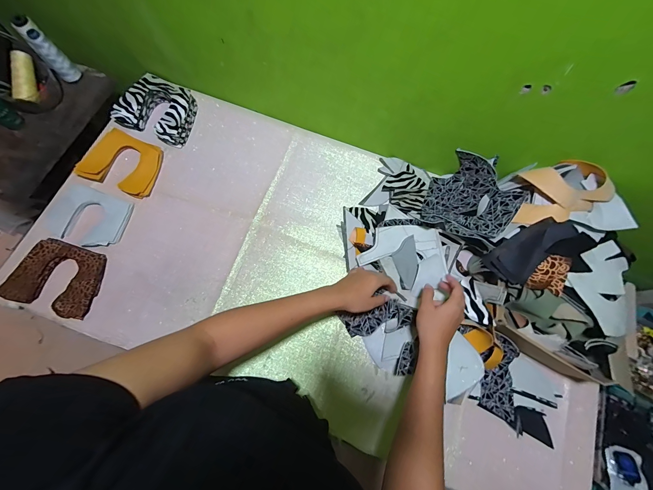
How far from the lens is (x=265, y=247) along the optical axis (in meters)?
0.622

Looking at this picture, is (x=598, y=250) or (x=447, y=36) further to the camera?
(x=598, y=250)

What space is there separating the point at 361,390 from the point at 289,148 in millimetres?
561

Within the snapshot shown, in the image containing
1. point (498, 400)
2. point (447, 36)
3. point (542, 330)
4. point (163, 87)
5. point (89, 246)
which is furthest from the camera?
point (163, 87)

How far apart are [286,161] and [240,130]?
0.153 m

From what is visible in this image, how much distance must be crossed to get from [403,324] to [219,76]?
2.283 feet

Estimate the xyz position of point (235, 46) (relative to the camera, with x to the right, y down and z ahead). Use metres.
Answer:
(-0.184, -0.403, 0.573)

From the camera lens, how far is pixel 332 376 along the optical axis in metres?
0.552

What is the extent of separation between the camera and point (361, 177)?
67.6cm

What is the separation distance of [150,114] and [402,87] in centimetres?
59.5

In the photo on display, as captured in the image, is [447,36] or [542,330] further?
[542,330]

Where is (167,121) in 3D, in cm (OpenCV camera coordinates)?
(-37.2, -28.9, 65.9)

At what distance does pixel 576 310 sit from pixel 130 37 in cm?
106.9

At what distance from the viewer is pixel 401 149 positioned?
66.2cm

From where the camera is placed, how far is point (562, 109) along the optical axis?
1.458 feet

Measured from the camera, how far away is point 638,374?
0.648m

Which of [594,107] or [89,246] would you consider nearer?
[594,107]

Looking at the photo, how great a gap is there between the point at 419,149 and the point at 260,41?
39.2cm

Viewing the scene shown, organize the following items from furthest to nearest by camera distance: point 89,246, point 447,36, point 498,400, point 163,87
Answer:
point 163,87 > point 89,246 > point 498,400 > point 447,36

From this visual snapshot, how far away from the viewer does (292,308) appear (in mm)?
425

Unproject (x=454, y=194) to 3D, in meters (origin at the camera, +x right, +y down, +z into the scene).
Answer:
(0.285, -0.113, 0.629)

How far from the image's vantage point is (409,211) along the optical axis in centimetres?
62.7

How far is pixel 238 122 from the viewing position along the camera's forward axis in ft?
2.374
